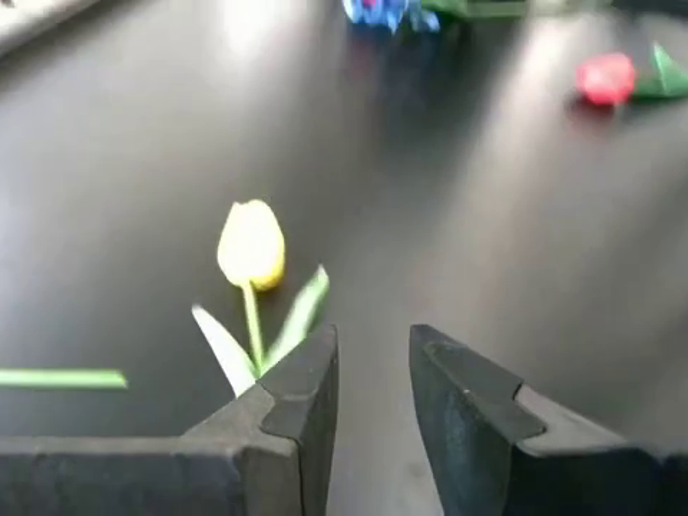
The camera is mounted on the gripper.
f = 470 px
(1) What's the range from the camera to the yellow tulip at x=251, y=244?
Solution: Roughly 0.266 meters
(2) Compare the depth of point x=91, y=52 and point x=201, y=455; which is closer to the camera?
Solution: Point x=201, y=455
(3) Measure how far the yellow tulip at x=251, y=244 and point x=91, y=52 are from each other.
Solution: Roughly 0.288 meters
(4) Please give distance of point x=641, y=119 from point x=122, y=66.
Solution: Roughly 0.471 meters
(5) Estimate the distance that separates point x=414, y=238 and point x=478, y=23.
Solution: Roughly 0.330 meters
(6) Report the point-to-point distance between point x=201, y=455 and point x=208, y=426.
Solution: Roughly 0.028 meters
